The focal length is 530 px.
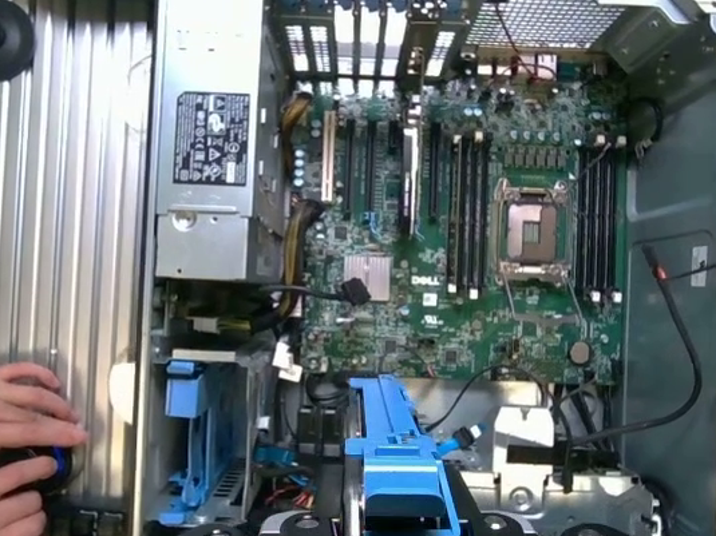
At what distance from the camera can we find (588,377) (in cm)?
50.1

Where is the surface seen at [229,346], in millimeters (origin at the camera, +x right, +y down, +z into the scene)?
(-102, 63, 415)

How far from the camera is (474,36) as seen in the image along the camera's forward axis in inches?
18.20

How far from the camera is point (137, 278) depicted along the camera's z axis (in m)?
0.535

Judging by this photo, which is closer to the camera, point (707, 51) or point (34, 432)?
point (707, 51)

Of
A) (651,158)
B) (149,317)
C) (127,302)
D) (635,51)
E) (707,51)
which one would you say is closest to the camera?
(149,317)

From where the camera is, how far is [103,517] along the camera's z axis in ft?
1.608

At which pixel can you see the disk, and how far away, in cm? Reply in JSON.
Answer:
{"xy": [398, 485], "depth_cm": 10.0}

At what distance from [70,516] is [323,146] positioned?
431 millimetres

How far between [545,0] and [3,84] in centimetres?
52.4

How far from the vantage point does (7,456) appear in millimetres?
475

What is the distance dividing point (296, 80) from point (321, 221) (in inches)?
5.50

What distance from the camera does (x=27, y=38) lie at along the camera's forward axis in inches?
21.03

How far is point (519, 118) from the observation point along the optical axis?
0.516m

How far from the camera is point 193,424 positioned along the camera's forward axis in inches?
15.32

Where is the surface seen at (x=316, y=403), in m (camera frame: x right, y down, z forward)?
(-0.039, 0.127, 0.491)

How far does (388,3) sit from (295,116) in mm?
116

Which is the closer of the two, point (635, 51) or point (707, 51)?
point (707, 51)
